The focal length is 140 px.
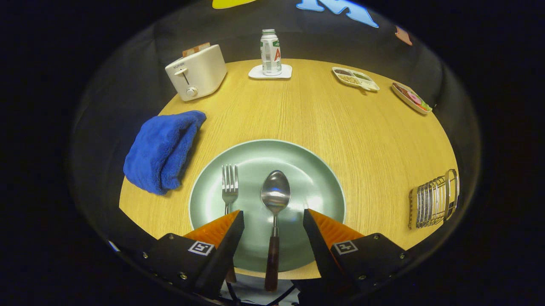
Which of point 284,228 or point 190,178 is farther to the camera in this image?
point 190,178

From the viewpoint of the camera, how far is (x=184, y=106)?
307 millimetres

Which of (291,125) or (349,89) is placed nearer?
(291,125)

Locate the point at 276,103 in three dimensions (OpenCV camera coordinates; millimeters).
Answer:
(1, -134, 289)

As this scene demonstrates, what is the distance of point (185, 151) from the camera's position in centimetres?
18.8

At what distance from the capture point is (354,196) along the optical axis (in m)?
0.176

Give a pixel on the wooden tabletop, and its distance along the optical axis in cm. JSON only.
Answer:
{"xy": [298, 114], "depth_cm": 26.7}

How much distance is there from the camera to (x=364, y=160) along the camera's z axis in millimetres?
207

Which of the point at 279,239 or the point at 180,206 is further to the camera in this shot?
the point at 180,206

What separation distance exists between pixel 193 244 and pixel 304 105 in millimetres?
322

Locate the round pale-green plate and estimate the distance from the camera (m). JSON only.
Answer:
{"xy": [315, 178], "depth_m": 0.185}

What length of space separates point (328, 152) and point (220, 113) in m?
0.246

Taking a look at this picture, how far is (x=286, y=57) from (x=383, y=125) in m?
0.525

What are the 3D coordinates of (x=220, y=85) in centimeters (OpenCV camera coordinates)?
(-17.7, -25.6, 35.4)

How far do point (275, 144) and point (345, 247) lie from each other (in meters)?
0.171

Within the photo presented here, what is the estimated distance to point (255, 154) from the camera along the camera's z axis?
0.205 m

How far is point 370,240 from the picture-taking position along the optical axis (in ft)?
0.197

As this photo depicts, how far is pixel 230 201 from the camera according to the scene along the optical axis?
171 mm

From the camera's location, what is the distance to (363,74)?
14.55 inches
